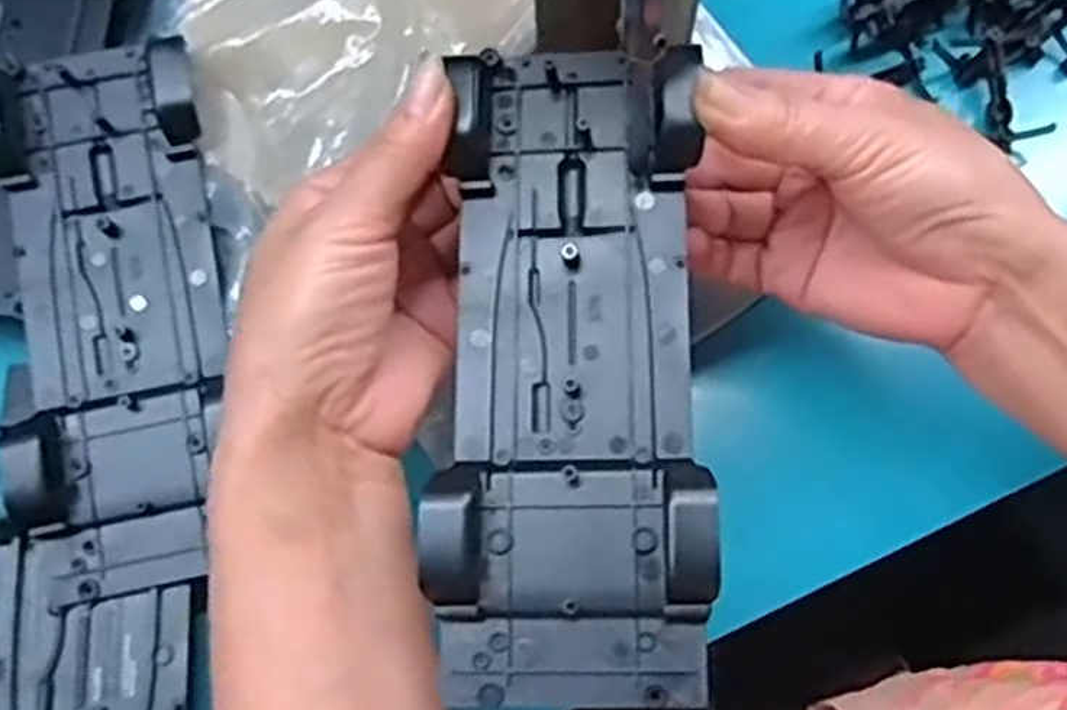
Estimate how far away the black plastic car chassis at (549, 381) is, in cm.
28.2
